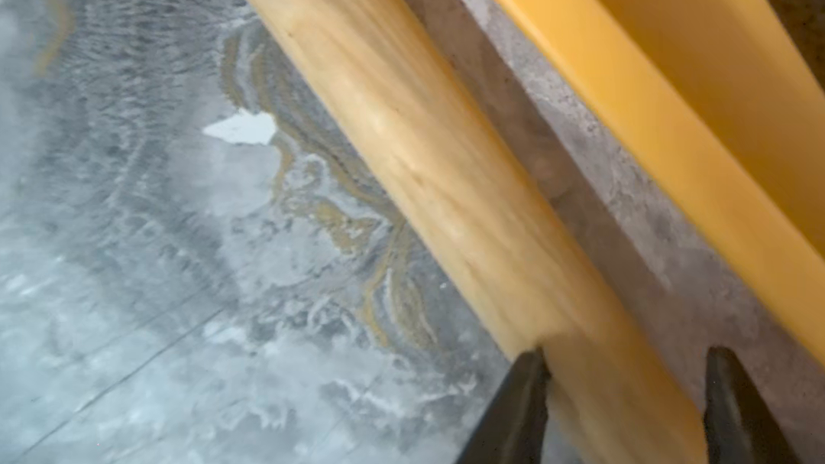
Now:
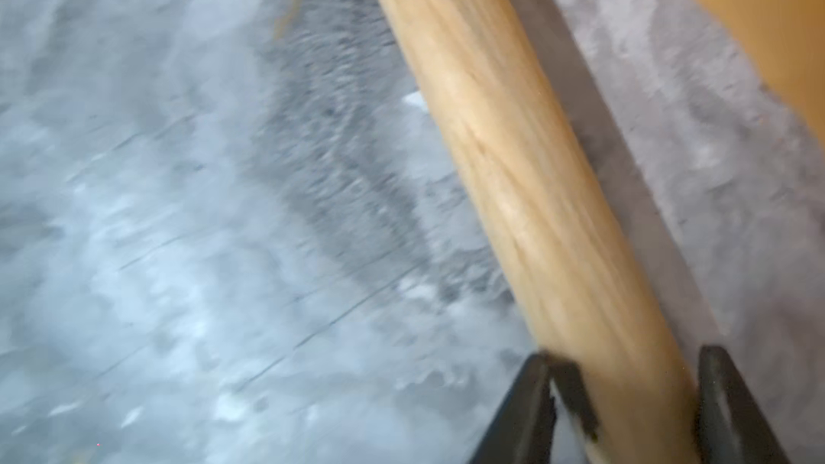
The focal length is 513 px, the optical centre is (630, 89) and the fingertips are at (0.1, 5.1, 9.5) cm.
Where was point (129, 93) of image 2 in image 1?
out of view
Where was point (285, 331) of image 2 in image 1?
[67, 394]
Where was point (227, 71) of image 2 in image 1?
out of view
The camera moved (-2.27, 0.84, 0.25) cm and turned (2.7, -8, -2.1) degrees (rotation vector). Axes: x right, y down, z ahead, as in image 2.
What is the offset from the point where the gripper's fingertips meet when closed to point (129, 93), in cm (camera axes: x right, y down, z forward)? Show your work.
Match in image 1: out of view, so can't triangulate
Estimated depth ≈ 10.8 cm
Right of the camera = (x − centre x) × depth / focal length = (129 − 630) × 10.8 / 513 = -10.5 cm
Down from the camera = (y − centre y) × depth / focal length = (93 − 89) × 10.8 / 513 = 0.1 cm
From the fingertips = (right, down, depth) − fingertips = (-10.5, 0.1, 10.8) − (0.1, 5.1, 9.5) = (-10.6, -5.0, 1.3) cm
Between the fingers? no
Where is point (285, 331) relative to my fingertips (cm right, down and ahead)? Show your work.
Match in image 1: (67, 394)
Lens distortion: small
Without the rotation = (67, 394) rotated by (-2.7, 8, 2.1) degrees = (184, 368)
Parallax in x = 184 − 285 = -101 px
Pixels from centre = 184 − 630 = -446 px
Depth = (focal length × move right − pixels from centre × move ahead) / parallax = (513 × (-2.27) − (-446) × 0.25) / (-101) = (-1164.51 − (-111.5)) / (-101) = -1053.01 / (-101) = 10.4 cm
Right of the camera ≈ -7.0 cm
Down from the camera ≈ 4.6 cm
From the fingertips = (right, down, depth) − fingertips = (-7.0, 4.6, 10.4) − (0.1, 5.1, 9.5) = (-7.1, -0.5, 0.9) cm
Between the fingers? no
